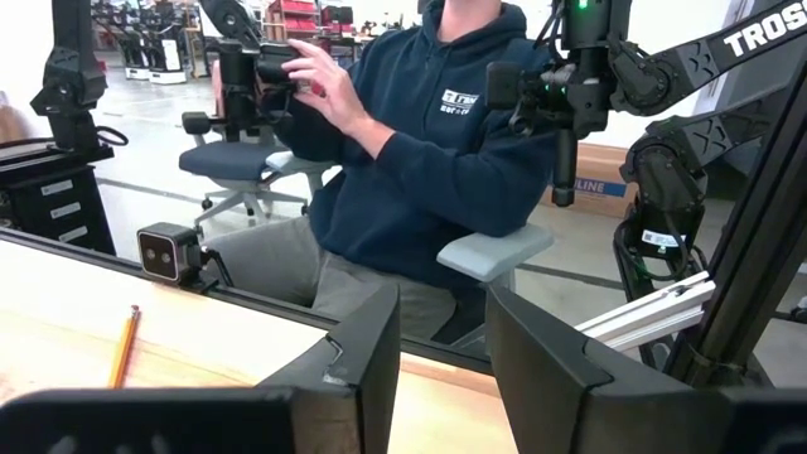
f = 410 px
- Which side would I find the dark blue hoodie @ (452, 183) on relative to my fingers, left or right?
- right
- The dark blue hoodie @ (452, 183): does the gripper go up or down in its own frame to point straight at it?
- down
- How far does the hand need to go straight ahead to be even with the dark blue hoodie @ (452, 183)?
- 16.1 in
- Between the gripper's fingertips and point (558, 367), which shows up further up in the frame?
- the gripper's fingertips
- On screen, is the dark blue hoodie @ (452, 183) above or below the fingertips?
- above
